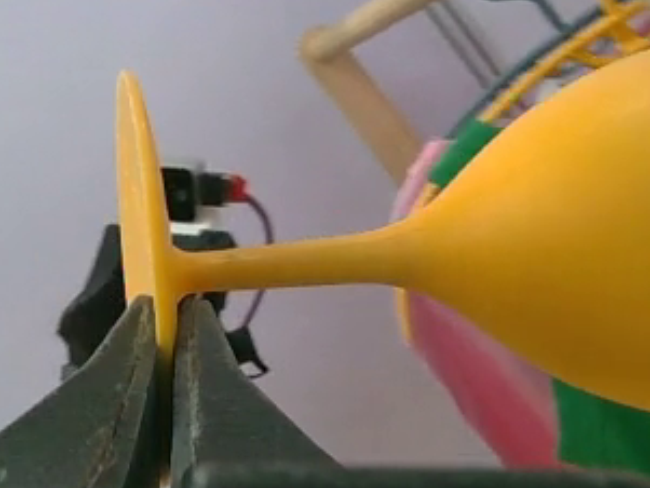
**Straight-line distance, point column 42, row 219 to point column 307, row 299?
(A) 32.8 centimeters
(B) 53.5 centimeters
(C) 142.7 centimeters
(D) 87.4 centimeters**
A

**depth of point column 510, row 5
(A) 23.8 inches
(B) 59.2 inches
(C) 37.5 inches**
C

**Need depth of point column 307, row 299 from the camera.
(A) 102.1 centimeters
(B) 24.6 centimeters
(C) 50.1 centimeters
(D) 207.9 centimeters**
A

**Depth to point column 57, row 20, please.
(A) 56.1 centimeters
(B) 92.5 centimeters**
B

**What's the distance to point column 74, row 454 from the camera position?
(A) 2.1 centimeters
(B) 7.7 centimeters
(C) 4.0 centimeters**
B

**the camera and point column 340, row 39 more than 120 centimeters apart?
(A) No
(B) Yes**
A

